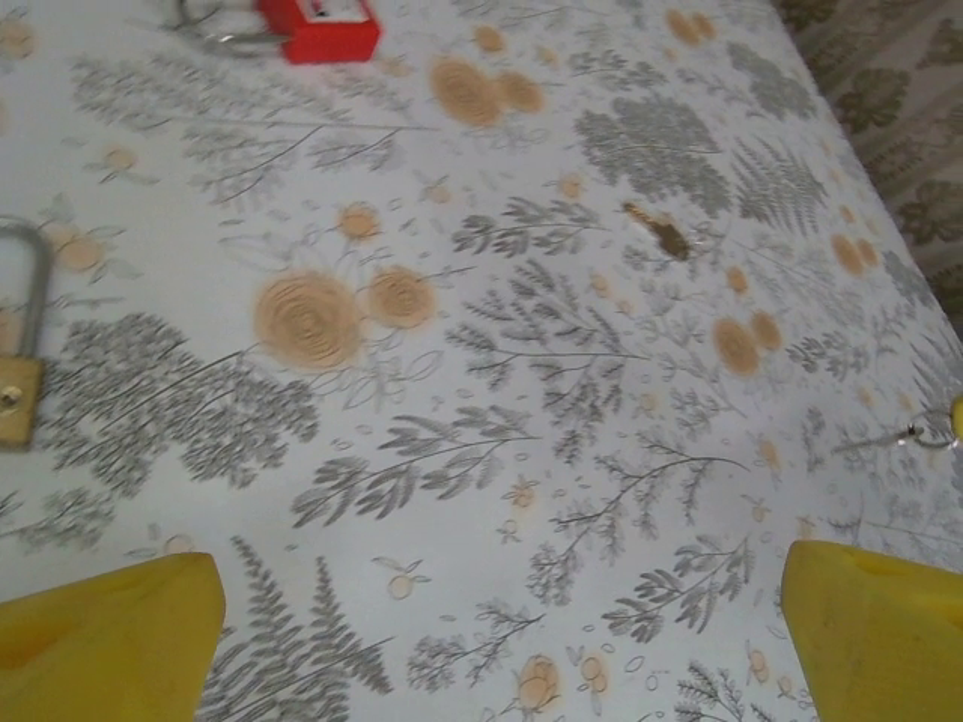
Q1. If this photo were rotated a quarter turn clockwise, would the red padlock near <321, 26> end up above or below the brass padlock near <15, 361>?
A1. Below

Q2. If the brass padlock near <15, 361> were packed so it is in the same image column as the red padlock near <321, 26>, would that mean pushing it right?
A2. Yes

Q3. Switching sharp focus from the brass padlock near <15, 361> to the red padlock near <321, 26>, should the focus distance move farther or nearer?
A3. Farther

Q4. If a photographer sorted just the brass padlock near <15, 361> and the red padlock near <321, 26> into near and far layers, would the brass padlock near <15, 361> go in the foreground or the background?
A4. The foreground

